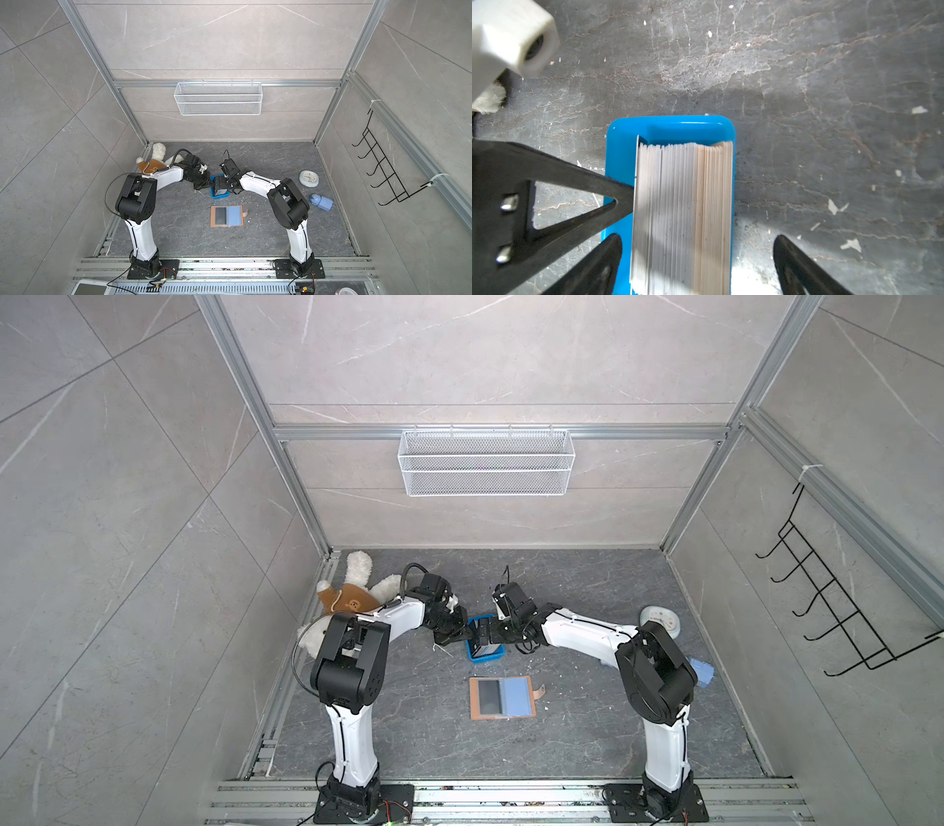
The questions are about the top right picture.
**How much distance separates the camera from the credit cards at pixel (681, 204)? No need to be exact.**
4 inches

